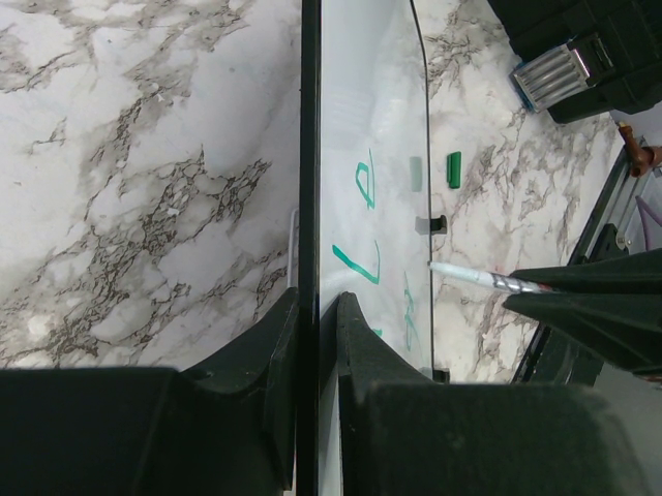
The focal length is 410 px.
Estimate the true distance between the point at [304, 236] and the point at [161, 141]. Give it in m. Tell me briefly.
My estimate is 0.223 meters.
The point at [323, 292] closer than 0.2 meters to the lens?
Yes.
How far does the camera sit from the point at [161, 141] in m? Tell me briefly.
Looks like 0.300 meters.
what depth is the point at [304, 236] at
Give it in m. Tell me briefly.
Around 0.128 meters.
How far is the point at [65, 27] from me, looking through this camera in m? Tell me briefly.
It's about 0.273 meters away.
From where the camera sits, does the point at [319, 74] lie nearer than the point at [472, 103]?
Yes.
